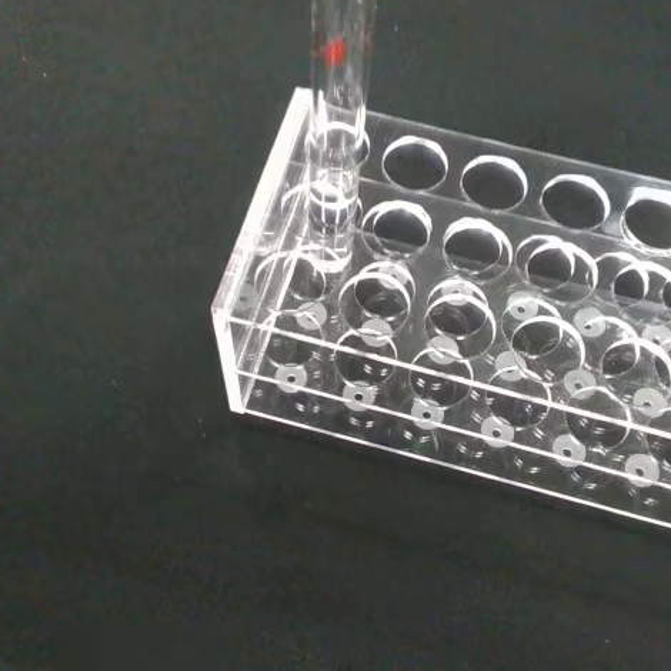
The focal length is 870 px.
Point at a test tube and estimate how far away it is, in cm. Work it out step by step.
Position in the image: (349, 149)
Edge pixels: (312, 106), (364, 110)
Size in the image = sqrt((364 - 312)^2 + (110 - 106)^2) = 52 px
Physical size: about 1.6 cm
Distance = focal length * physical size / size in the image = 870 * 1.6 / 52 = 26.8 cm
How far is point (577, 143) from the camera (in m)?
0.359
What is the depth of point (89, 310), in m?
0.315
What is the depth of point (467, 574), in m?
0.280
